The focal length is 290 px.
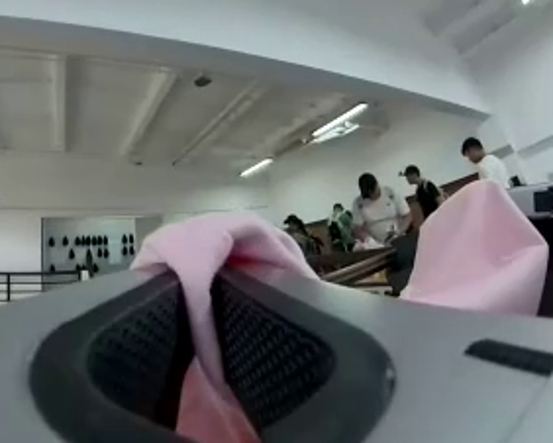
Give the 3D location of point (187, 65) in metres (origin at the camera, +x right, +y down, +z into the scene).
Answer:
(-0.467, -0.835, 1.400)

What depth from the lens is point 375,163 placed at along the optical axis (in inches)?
232.43

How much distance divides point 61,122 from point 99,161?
1.687 metres

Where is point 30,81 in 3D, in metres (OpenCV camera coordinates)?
(-3.556, -1.829, 2.998)

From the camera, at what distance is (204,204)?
7.207m

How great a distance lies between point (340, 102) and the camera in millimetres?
5307

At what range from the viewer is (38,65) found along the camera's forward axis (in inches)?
108.39

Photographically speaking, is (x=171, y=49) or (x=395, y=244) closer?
(x=171, y=49)

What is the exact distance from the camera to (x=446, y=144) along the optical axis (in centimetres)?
500.5

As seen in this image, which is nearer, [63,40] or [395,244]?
[63,40]

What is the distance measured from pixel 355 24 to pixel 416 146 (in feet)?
11.597

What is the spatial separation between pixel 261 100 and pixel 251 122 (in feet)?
2.826

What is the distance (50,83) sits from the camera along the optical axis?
126.21 inches

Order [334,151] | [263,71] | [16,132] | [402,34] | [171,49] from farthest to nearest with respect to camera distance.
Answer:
1. [334,151]
2. [16,132]
3. [402,34]
4. [263,71]
5. [171,49]

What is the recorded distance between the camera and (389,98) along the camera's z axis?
2601mm

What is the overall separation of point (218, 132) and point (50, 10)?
5.029 m

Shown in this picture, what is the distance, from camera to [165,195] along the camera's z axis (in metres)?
6.771

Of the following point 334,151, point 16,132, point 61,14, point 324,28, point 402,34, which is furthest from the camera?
point 334,151

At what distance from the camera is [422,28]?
11.360 feet

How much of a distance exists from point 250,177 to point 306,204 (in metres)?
1.534

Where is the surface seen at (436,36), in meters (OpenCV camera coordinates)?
(2.508, -2.463, 3.697)

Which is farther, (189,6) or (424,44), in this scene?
(424,44)

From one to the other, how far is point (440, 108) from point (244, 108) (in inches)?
124.50
